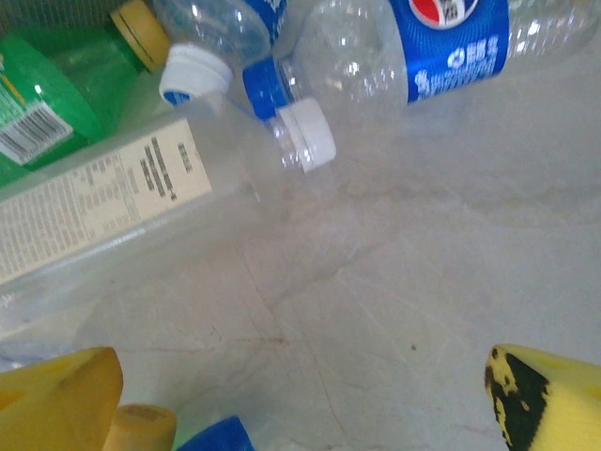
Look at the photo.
> Passing an item from the spot of the white label at pixel (99, 201) to the spot of the blue cap at pixel (266, 91), which image direction does it move: right or left?
right
> If this image were rotated 180 degrees, which side of the gripper would the white label at pixel (99, 201) be on, left or right?
right
